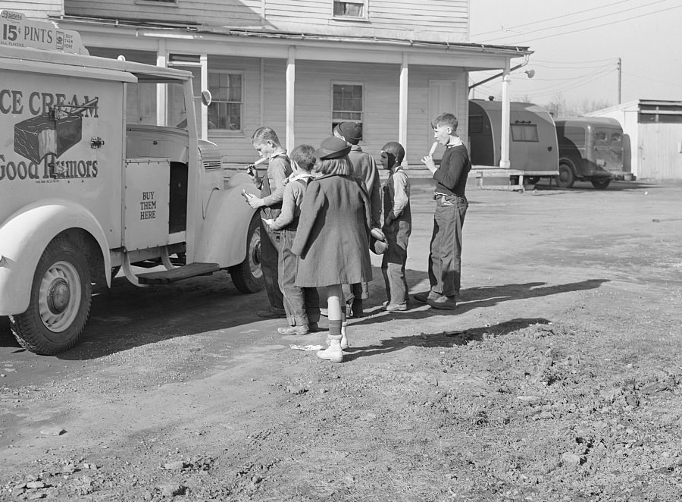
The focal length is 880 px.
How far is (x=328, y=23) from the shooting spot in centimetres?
2559

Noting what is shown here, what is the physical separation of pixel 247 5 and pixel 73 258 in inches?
741

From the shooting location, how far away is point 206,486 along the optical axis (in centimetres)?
436

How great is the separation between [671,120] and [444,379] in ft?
127

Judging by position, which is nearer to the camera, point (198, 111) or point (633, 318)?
point (633, 318)

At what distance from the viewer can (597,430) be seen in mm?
5334

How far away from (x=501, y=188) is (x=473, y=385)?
21949 mm

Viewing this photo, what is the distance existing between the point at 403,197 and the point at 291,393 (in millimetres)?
3191

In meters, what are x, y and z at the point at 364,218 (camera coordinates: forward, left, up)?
(6.89, -0.18, 0.26)

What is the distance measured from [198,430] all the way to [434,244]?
4321 mm

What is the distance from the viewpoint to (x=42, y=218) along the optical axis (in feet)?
21.5

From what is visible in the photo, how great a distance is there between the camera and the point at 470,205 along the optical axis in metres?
21.9

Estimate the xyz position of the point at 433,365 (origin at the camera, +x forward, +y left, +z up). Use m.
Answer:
(6.76, -0.71, -0.87)

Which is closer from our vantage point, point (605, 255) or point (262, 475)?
point (262, 475)

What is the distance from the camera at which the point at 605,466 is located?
474cm

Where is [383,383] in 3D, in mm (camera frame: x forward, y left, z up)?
(6254, -298, -936)

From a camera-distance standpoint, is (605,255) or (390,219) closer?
(390,219)

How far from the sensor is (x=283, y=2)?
24.9 meters

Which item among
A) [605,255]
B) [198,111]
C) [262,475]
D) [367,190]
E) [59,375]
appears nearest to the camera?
[262,475]

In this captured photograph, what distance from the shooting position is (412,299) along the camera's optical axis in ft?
31.0

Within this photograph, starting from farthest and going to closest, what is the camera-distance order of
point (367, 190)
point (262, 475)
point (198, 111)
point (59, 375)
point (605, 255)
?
point (198, 111), point (605, 255), point (367, 190), point (59, 375), point (262, 475)

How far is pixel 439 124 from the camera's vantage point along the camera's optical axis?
8490mm

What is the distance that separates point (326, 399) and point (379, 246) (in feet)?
8.63
